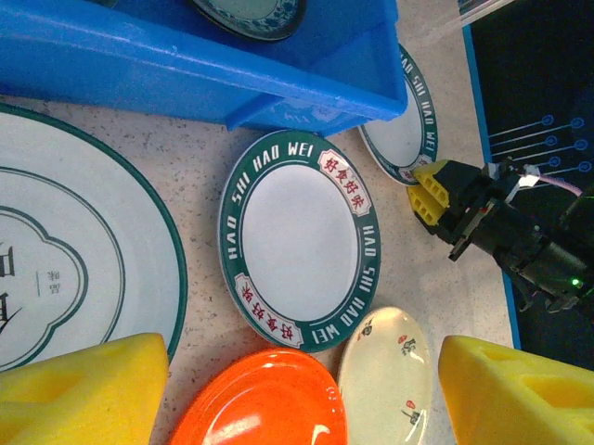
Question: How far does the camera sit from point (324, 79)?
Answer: 0.205 meters

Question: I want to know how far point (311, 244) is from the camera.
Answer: 0.313 meters

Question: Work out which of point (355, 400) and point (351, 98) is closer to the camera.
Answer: point (351, 98)

